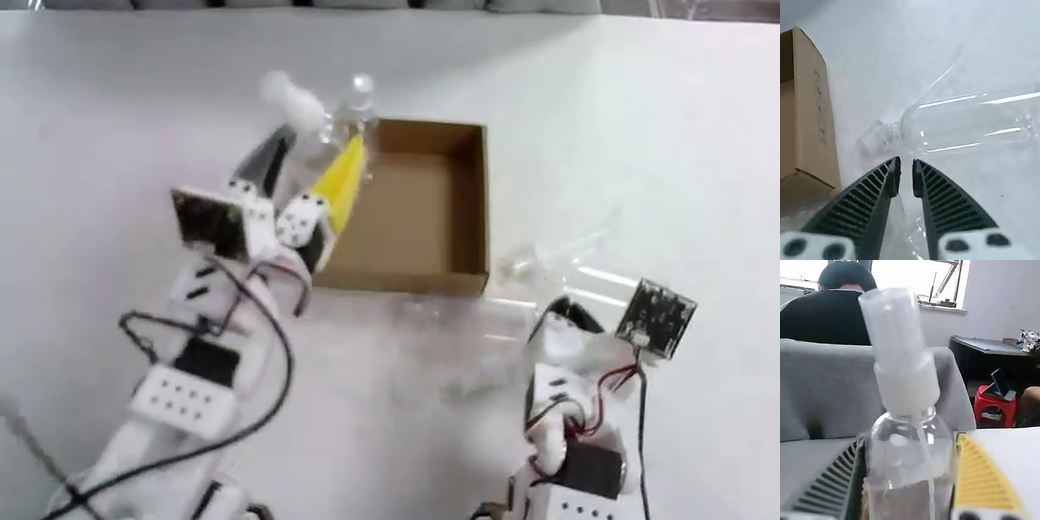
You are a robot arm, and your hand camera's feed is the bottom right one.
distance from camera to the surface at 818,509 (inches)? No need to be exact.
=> Maybe 3 in.
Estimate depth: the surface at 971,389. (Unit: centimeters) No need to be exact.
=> About 209 cm.
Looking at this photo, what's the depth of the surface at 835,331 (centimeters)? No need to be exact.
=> Estimated at 67 cm.
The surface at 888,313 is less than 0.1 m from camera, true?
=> Yes.
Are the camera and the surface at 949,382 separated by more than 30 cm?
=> Yes.
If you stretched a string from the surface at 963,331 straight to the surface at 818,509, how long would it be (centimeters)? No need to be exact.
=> Around 234 cm.
